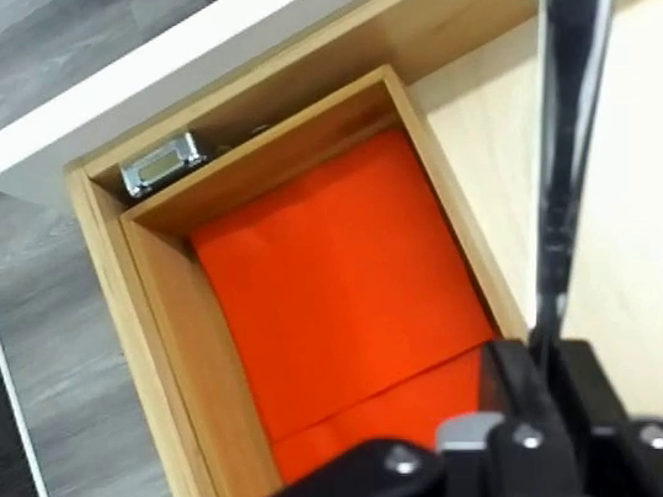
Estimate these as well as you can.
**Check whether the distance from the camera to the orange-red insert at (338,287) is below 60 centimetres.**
Yes

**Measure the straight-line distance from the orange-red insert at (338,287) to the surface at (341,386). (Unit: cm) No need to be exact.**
Somewhere around 5 centimetres.

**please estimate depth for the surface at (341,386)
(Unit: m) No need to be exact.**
The depth is 0.45 metres.

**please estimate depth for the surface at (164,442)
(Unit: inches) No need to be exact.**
The surface at (164,442) sits about 16 inches away.

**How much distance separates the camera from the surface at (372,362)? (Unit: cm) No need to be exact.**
Somewhere near 45 centimetres.

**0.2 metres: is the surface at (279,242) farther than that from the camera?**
Yes

